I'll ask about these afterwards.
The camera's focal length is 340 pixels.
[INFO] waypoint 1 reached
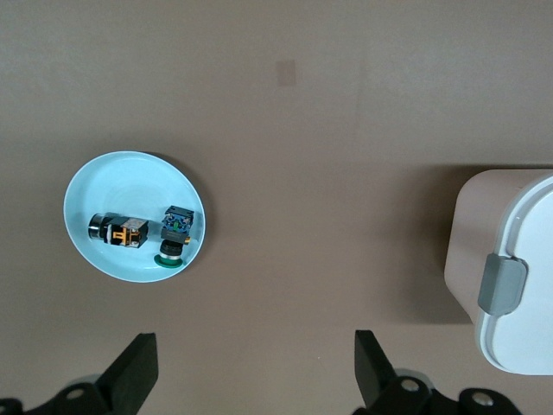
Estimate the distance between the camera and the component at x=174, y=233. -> 43.8 cm
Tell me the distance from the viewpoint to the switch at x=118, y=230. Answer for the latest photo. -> 42.8 cm
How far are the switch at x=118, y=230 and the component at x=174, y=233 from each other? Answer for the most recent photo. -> 7.0 cm
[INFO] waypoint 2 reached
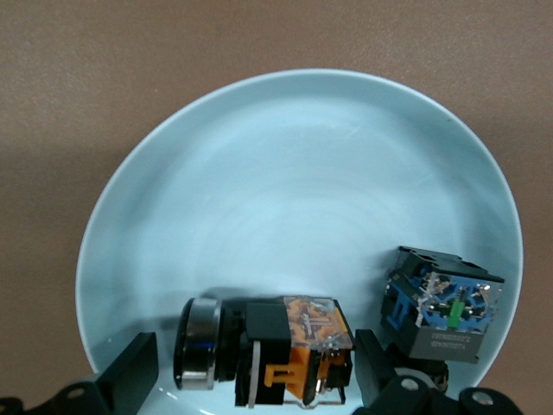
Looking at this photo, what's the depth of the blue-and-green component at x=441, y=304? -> 13.3 cm
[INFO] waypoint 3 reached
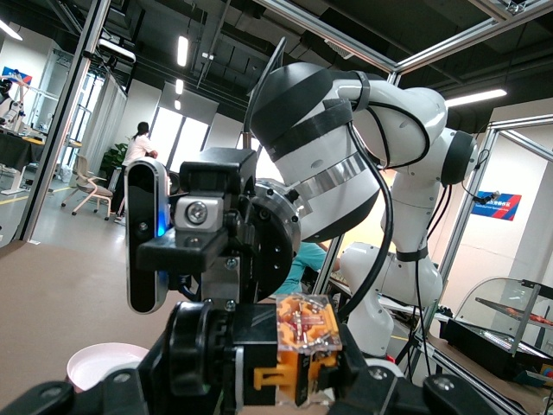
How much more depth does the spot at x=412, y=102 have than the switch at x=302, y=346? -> 36.7 cm
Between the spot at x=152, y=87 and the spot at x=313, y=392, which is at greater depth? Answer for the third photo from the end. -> the spot at x=313, y=392
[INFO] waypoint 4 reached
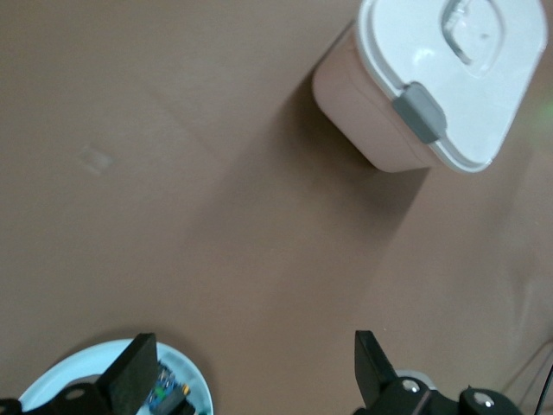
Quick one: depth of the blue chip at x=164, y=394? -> 31.9 cm
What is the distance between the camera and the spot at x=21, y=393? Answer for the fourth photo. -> 29.7 cm
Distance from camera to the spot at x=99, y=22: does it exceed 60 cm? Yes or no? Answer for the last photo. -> no
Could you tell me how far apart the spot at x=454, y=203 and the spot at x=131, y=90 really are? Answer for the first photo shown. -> 45.6 cm
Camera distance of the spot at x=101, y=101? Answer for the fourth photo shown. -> 34.8 cm
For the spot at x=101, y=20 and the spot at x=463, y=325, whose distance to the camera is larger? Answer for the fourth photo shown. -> the spot at x=463, y=325
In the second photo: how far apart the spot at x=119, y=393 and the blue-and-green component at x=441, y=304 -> 12.5 cm
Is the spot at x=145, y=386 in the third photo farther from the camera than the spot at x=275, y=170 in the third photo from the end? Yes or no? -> no
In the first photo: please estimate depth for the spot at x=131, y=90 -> 41.3 cm
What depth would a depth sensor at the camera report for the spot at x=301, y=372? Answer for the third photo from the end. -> 12.4 cm
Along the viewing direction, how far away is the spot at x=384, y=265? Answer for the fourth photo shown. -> 49.6 cm
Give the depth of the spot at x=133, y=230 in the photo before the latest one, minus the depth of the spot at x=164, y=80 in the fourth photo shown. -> -20.5 cm
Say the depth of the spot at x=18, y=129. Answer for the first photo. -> 42.3 cm
